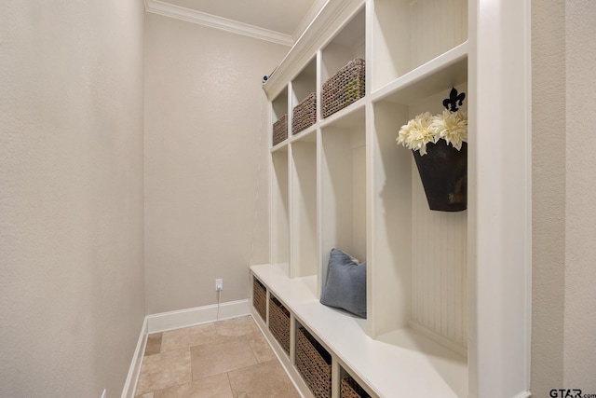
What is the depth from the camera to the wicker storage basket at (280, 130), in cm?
264.5
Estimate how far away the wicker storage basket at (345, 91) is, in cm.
159.4
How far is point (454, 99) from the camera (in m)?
1.201
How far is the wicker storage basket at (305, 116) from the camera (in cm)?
210.9
